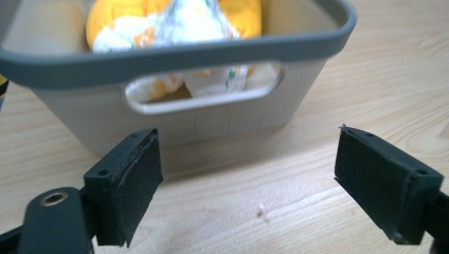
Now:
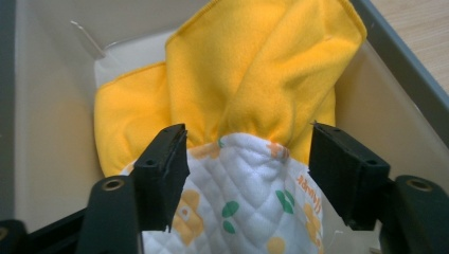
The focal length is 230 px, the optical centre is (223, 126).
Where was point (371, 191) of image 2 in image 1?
on the gripper
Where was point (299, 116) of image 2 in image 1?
out of view
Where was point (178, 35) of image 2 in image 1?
out of view
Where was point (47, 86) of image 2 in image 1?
out of view
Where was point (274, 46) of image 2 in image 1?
out of view
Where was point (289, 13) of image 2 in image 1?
out of view
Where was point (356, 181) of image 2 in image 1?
on the gripper
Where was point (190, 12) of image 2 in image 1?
out of view
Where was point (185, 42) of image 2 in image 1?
out of view
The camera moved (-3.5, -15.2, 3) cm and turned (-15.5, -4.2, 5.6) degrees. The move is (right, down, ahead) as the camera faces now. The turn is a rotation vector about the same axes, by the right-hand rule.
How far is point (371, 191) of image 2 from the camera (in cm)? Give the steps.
Same point in image 1: it moves with the camera, so can't triangulate
Depth ≈ 6.8 cm
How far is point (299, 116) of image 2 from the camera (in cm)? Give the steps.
Same point in image 1: out of view, so can't triangulate
Depth ≈ 10.4 cm
